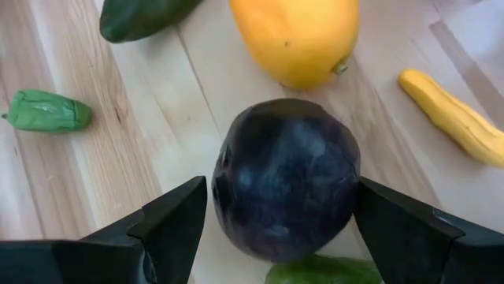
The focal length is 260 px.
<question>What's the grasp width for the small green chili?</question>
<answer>Roughly 2.2 cm.</answer>
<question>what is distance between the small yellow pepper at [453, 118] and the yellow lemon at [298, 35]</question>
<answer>About 8.8 cm apart.</answer>
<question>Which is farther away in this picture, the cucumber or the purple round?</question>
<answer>That would be the cucumber.</answer>
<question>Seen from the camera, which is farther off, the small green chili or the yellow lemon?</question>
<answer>The small green chili sits farther back.</answer>
